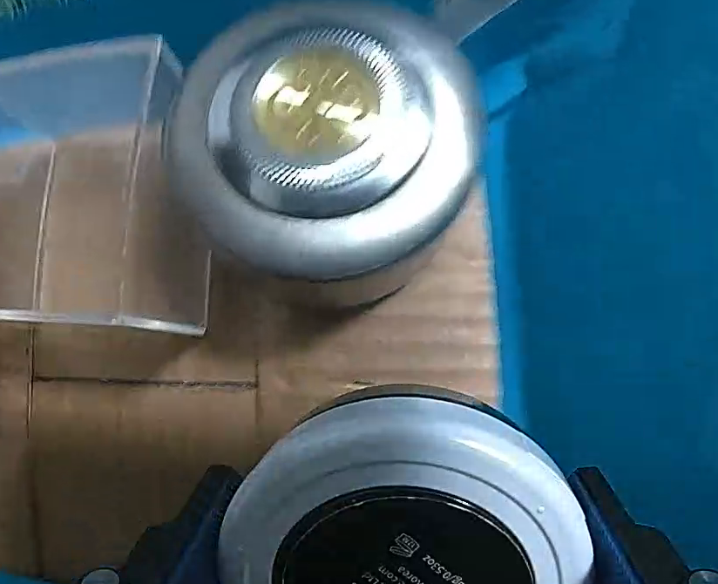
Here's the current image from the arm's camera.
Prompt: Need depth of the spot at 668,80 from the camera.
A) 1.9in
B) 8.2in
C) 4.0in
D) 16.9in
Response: C)

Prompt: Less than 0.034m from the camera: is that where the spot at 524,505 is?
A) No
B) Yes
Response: A)

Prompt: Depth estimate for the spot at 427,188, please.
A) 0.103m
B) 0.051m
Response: A)

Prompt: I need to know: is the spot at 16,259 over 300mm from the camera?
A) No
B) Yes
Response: A)

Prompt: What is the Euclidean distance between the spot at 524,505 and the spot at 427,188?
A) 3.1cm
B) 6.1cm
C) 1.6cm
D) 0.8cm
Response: B)

